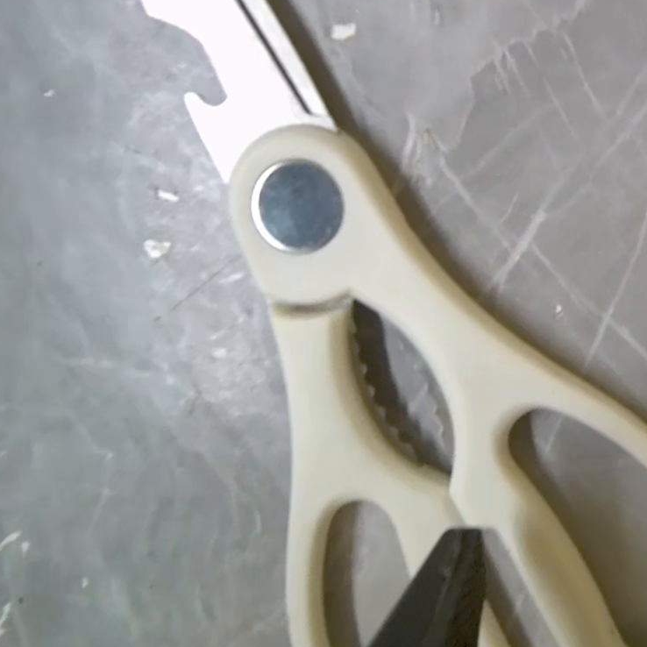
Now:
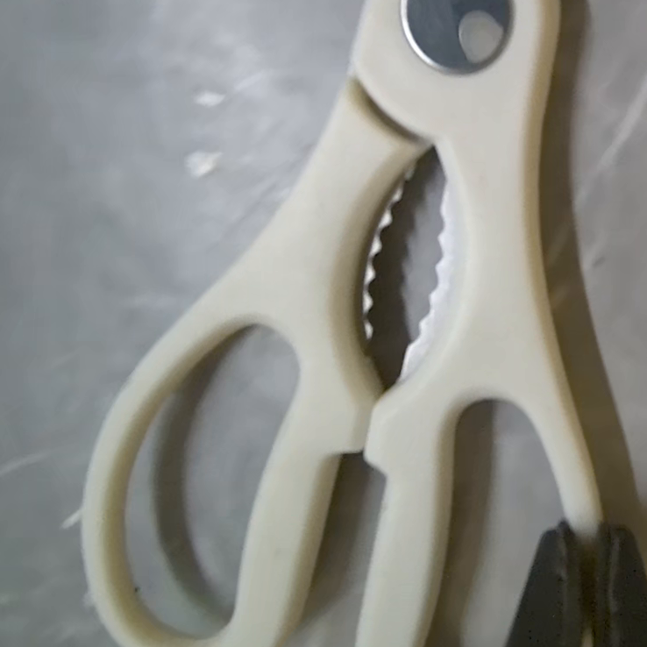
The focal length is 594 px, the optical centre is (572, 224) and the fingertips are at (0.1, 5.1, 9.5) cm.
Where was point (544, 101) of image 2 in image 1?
[415, 238]
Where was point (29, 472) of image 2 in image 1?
out of view
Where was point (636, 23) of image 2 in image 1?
[530, 172]
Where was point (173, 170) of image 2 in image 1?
[128, 252]
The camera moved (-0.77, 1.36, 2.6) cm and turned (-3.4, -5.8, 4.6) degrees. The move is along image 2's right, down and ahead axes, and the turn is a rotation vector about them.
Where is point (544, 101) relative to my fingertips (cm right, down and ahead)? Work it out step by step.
In image 1: (415, 238)
Lens distortion: small, but non-square pixels can throw off triangulation
Depth by eye ~ 9.2 cm
Right of the camera = (x - centre x) * depth / focal length = (544 - 572) * 9.2 / 594 = -0.4 cm
Down from the camera = (y - centre y) * depth / focal length = (101 - 224) * 9.2 / 594 = -1.9 cm
From the fingertips = (right, down, depth) - fingertips = (-0.4, -1.9, 9.2) - (0.1, 5.1, 9.5) = (-0.5, -7.0, -0.3) cm
Would the fingertips close on that exact spot? no
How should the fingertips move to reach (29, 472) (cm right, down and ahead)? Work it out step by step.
In image 1: out of view, so can't triangulate
Depth by eye ~ 11.4 cm
Right of the camera ~ -10.5 cm
Down from the camera ~ 4.5 cm
From the fingertips = (right, down, depth) - fingertips = (-10.5, 4.5, 11.4) - (0.1, 5.1, 9.5) = (-10.6, -0.6, 1.9) cm
Would the fingertips close on that exact spot? no
